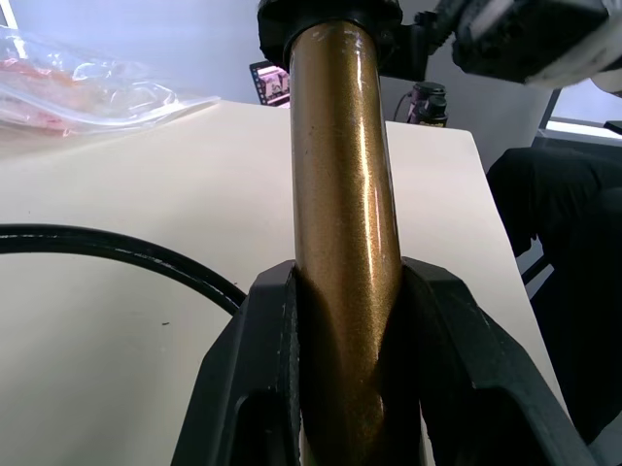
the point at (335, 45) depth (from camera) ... 95 mm.
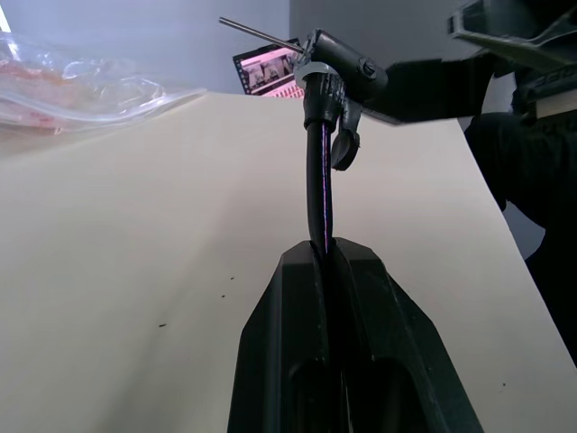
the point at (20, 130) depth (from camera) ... 389 mm.
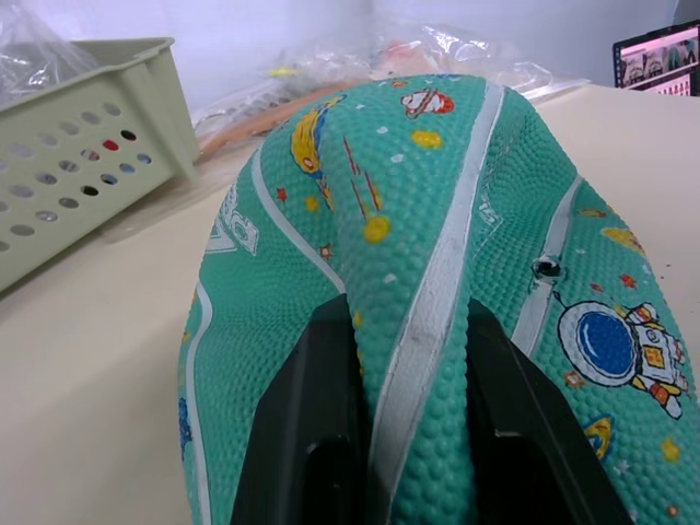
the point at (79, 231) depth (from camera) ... 332 mm.
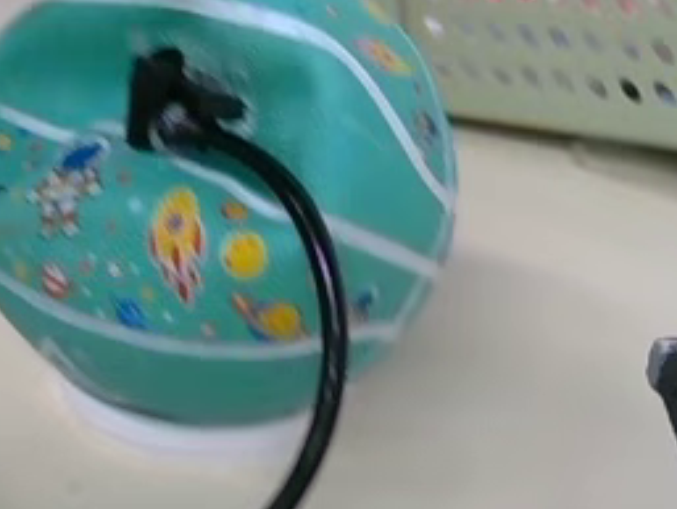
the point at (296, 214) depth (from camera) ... 298 mm.
